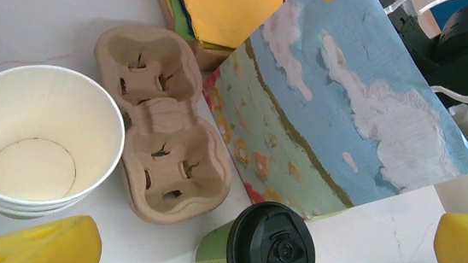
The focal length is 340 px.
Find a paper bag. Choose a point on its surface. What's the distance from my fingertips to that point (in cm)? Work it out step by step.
Where the fingertips would meet: at (266, 232), depth ≈ 9.4 cm
Paper bag: at (346, 99), depth ≈ 28.2 cm
Ahead = object depth - fingertip depth = 28.2 - 9.4 = 18.8 cm
Right of the fingertips ≈ 7.0 cm
Down from the fingertips ≈ -4.1 cm
Total distance = sqrt(ahead^2 + right^2 + down^2) = sqrt(18.8^2 + 7.0^2 + (-4.1)^2) = 20.5 cm
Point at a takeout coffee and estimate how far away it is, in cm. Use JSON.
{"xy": [260, 257], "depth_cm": 26.9}
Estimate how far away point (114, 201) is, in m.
0.335
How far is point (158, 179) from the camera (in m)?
0.352
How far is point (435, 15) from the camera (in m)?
0.745
